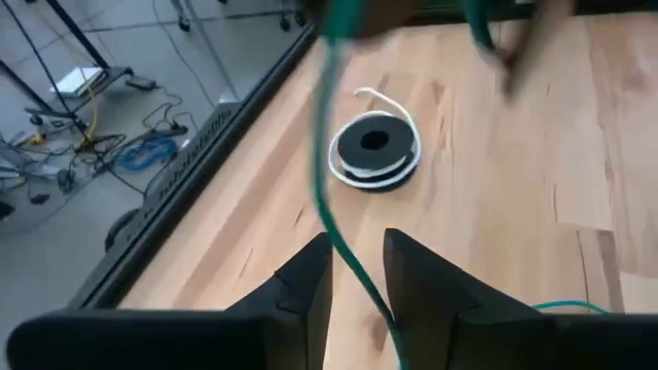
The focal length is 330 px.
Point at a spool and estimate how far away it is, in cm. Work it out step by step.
Pixel: (375, 143)
Endpoints: (342, 128), (417, 164)
Size in the image = √((417 − 342)² + (164 − 128)²) = 83 px
Real size ≈ 7.7 cm
Distance = focal length × real size / size in the image = 330 × 7.7 / 83 = 30.6 cm
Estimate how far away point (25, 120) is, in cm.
244.9
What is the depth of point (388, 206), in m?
0.287
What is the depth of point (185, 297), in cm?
27.5
